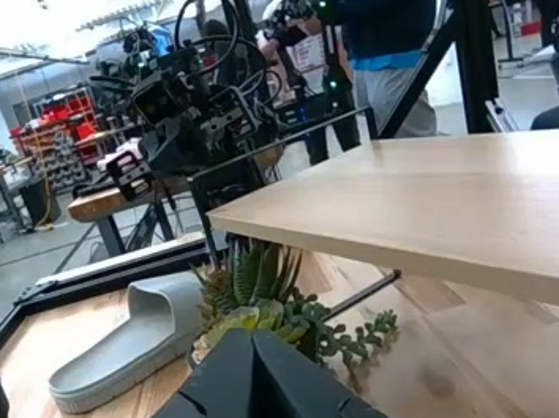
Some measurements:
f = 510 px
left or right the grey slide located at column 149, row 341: left
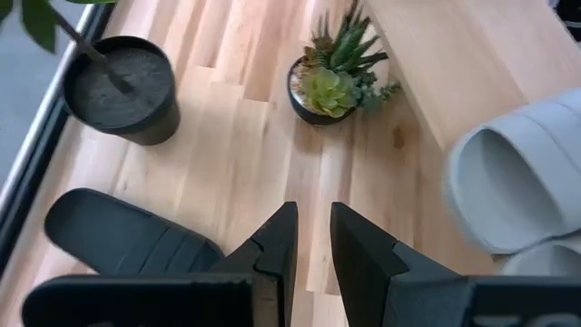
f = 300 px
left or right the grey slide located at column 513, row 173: right
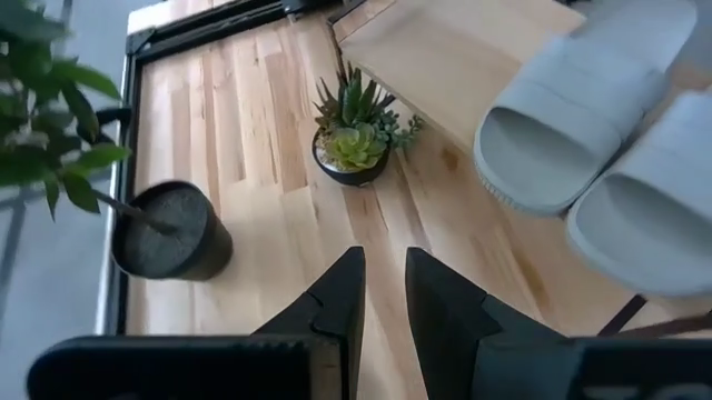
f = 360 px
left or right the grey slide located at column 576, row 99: right
